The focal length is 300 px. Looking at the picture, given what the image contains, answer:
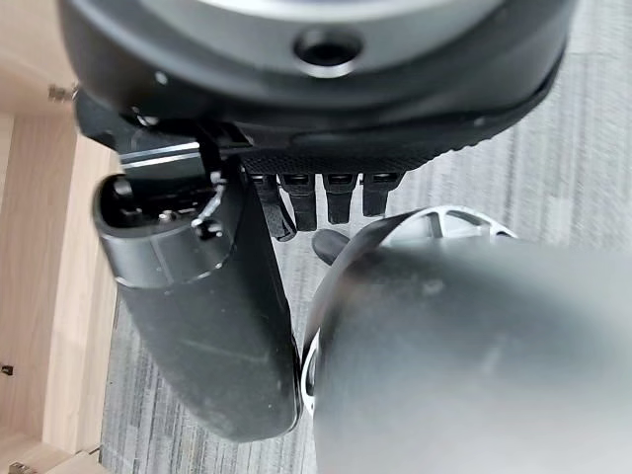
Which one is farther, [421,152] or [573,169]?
[573,169]

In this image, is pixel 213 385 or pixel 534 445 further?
pixel 213 385

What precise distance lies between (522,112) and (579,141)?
1.888 feet

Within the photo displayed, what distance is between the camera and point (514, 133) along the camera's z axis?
49.7 centimetres

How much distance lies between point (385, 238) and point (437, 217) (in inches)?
0.69

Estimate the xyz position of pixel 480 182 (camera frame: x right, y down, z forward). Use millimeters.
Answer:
(278, -107, 502)

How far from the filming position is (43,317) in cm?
60.5

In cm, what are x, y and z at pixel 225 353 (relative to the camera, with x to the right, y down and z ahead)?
(-2.0, 2.4, 6.8)

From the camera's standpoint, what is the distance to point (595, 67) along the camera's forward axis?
47.3cm

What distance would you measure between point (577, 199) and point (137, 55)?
0.608 meters

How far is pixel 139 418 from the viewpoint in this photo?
61.6cm

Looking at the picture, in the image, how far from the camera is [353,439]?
0.218 ft

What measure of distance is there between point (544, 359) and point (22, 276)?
2.830ft

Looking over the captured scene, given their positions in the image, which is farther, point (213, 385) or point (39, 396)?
point (39, 396)

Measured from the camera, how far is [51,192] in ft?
1.982

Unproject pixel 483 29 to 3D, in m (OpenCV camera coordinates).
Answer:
(0.023, -0.030, 0.041)

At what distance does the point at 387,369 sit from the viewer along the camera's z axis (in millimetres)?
64

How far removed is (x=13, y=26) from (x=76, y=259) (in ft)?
1.283

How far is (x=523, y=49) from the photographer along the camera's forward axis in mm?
46

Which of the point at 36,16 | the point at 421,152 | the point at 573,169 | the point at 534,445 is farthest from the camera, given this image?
the point at 573,169

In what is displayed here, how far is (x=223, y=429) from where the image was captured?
8.1 centimetres

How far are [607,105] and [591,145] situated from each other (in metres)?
0.070

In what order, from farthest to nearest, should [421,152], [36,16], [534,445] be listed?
[36,16] > [421,152] > [534,445]
